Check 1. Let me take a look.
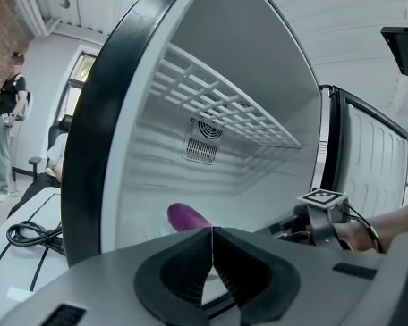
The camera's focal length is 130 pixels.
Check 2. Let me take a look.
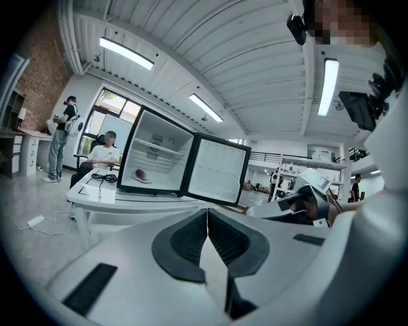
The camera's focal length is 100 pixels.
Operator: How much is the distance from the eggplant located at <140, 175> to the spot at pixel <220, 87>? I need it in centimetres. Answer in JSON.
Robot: {"value_cm": 241.1}
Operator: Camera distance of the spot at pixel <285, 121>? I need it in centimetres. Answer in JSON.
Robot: {"value_cm": 227.6}
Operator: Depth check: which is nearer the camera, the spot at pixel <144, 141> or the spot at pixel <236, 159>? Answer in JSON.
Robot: {"value": "spot at pixel <144, 141>"}
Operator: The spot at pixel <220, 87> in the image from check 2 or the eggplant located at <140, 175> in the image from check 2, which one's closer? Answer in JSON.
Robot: {"value": "eggplant located at <140, 175> in the image from check 2"}
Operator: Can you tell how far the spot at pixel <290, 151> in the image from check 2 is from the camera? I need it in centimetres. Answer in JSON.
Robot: {"value_cm": 309.5}
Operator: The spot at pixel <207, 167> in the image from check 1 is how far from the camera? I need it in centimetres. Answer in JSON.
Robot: {"value_cm": 35.8}
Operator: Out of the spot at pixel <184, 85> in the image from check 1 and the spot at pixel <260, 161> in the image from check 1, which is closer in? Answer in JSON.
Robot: {"value": "spot at pixel <184, 85> in the image from check 1"}
